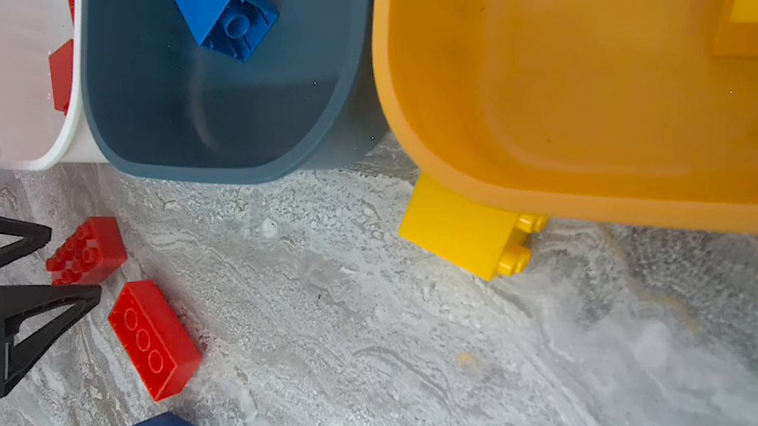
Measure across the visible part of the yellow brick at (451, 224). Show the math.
Actual size: about 4.7 cm
Edges: (407, 209), (530, 253)
Size in the image = sqrt((530 - 407)^2 + (253 - 209)^2) = 131 px
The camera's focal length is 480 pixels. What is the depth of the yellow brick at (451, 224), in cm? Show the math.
Depth = focal length * actual size / size in the image = 480 * 4.7 / 131 = 17.2 cm
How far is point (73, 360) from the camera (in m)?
0.379
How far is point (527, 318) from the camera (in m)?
0.188
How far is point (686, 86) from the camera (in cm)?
15.6
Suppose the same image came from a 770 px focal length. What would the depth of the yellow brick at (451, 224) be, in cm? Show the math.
Depth = focal length * actual size / size in the image = 770 * 4.7 / 131 = 27.6 cm
